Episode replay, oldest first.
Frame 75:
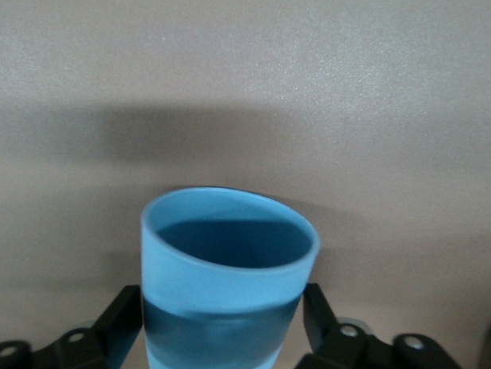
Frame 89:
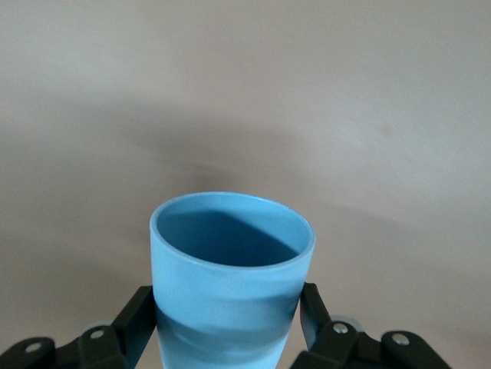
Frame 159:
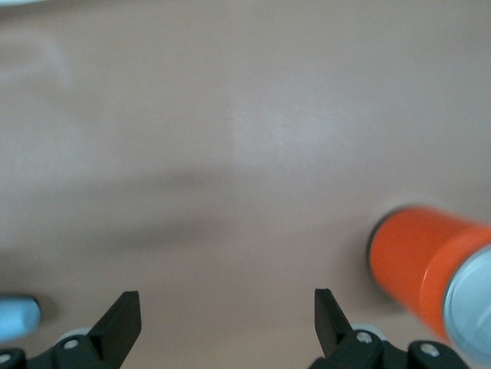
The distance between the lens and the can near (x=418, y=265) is 41.9cm.
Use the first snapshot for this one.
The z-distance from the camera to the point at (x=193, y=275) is 11.0cm.
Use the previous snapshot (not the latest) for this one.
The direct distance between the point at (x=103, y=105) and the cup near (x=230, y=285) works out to 25.2cm.
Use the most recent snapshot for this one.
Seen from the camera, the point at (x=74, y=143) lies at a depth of 52.3cm.
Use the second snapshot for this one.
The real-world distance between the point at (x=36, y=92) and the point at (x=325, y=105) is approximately 28.4cm.
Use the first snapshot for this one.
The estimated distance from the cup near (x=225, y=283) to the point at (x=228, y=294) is 0.5cm.
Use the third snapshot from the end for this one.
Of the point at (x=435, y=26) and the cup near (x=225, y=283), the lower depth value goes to the cup near (x=225, y=283).
